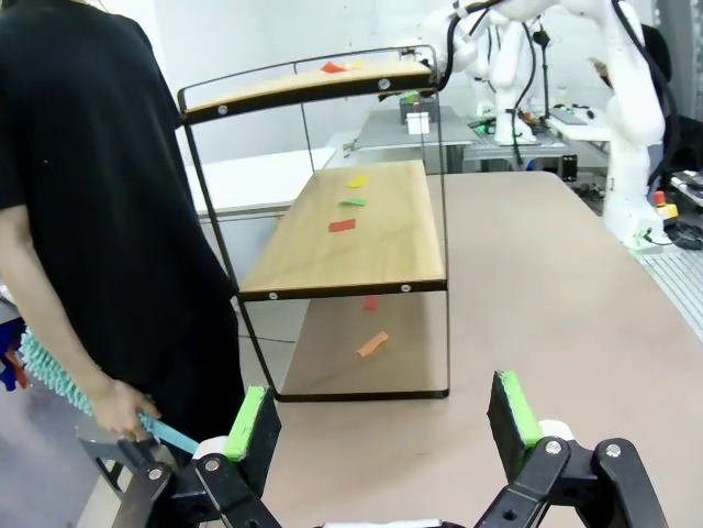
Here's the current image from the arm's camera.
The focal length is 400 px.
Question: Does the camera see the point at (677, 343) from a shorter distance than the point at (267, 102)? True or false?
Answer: false

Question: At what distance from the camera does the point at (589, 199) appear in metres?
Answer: The depth of the point at (589, 199) is 2.961 metres.

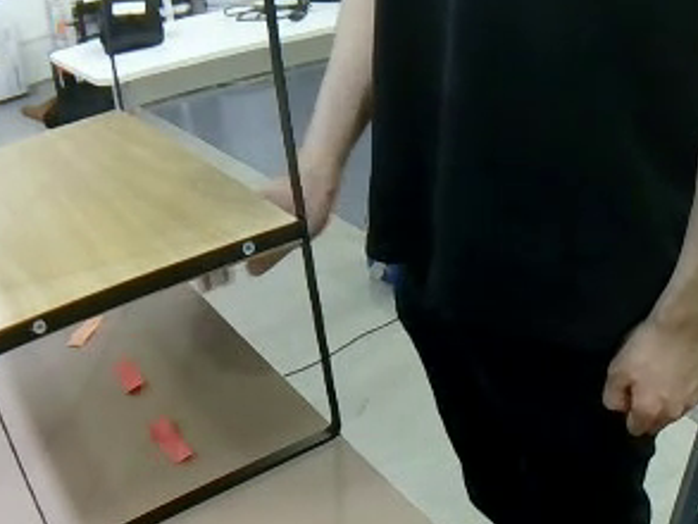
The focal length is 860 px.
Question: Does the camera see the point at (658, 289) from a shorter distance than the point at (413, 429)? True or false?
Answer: true

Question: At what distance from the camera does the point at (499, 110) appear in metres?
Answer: The depth of the point at (499, 110) is 0.646 metres.

